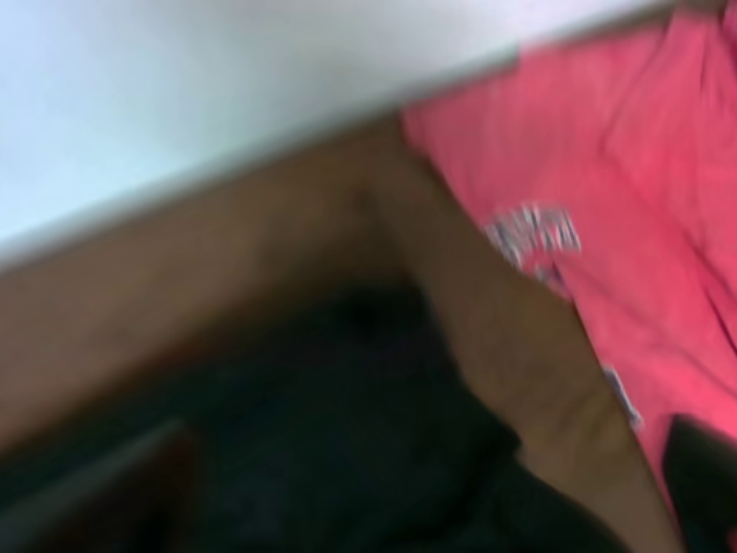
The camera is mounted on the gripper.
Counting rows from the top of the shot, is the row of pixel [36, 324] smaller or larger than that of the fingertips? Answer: Smaller.
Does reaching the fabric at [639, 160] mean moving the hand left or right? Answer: Right.
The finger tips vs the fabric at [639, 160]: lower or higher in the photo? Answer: Lower.
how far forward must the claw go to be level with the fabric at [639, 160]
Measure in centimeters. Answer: ~37.6 cm.
